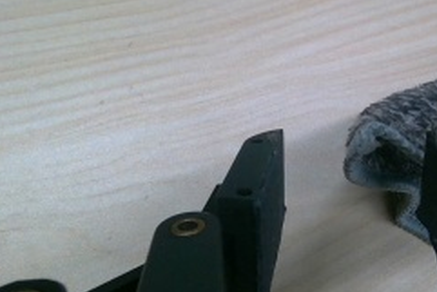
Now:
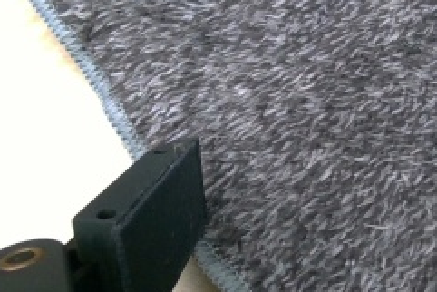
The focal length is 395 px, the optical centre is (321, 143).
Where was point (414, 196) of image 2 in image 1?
out of view
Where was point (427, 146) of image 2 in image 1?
out of view
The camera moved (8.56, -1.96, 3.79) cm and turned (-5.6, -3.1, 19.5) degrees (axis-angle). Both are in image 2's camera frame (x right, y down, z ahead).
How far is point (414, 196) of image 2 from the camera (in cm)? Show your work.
Same point in image 1: out of view, so can't triangulate
Depth by eye ≈ 11.3 cm
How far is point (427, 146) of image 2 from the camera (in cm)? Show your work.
Same point in image 1: out of view, so can't triangulate
Depth by eye ≈ 12.3 cm
